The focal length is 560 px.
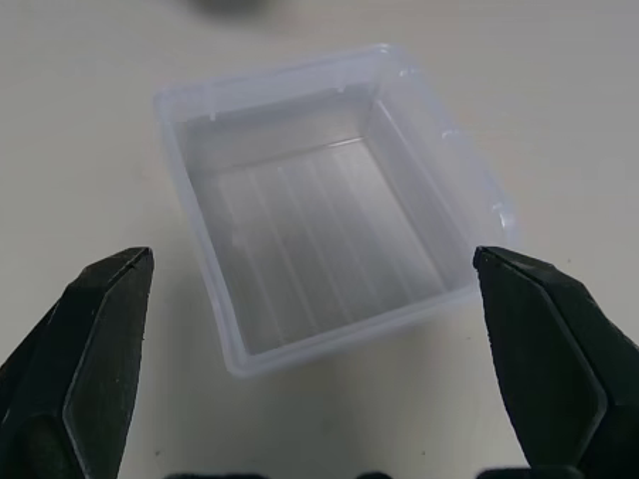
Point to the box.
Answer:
[320, 221]

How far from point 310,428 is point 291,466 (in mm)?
14

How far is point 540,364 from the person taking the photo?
0.325 feet

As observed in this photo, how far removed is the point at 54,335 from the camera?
0.083 m

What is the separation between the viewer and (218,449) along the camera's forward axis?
0.601 feet

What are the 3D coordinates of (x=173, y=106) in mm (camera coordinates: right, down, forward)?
(-57, -52, 215)

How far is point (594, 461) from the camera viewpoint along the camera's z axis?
8.4cm

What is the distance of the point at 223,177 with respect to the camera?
24.5cm

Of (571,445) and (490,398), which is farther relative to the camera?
(490,398)

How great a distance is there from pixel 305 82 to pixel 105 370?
0.170 metres

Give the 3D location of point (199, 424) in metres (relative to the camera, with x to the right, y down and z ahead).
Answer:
(-0.041, 0.063, 0.187)

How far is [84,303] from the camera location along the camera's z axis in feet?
0.294

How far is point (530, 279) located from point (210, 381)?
0.412ft

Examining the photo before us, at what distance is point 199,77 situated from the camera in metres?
0.278

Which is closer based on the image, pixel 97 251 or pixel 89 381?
pixel 89 381

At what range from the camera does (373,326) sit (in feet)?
0.661

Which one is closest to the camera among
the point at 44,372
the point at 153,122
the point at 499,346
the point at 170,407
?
the point at 44,372

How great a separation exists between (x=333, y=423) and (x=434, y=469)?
36 millimetres
